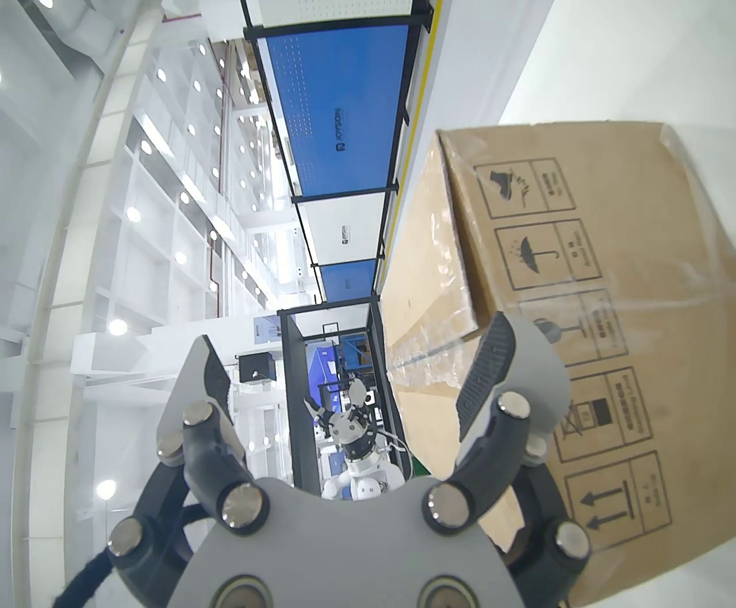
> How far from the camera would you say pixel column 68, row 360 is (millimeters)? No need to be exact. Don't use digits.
two thousand six hundred millimetres
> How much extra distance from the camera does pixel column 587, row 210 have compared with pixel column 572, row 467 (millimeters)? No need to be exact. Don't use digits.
twenty-eight millimetres
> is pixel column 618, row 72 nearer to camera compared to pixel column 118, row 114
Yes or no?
yes
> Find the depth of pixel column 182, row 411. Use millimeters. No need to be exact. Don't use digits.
eighty-five millimetres
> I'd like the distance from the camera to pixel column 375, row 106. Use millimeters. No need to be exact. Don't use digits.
two thousand two hundred millimetres
